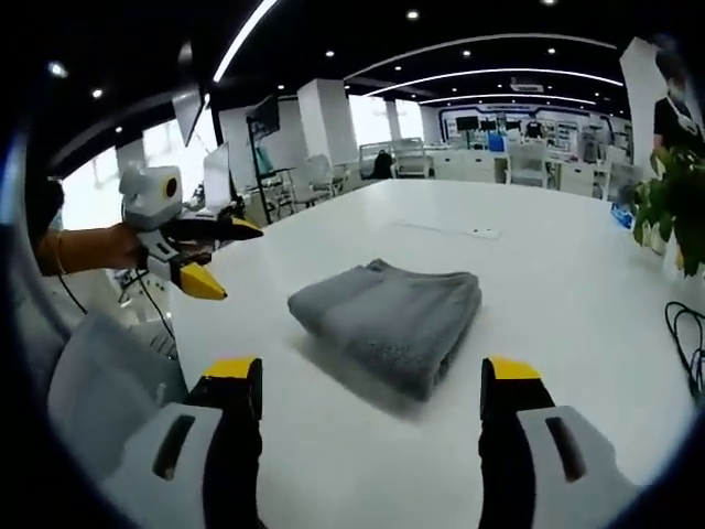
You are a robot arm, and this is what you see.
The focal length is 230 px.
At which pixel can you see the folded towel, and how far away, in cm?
column 391, row 314, 23 cm
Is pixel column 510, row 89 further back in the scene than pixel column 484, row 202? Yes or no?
Yes.
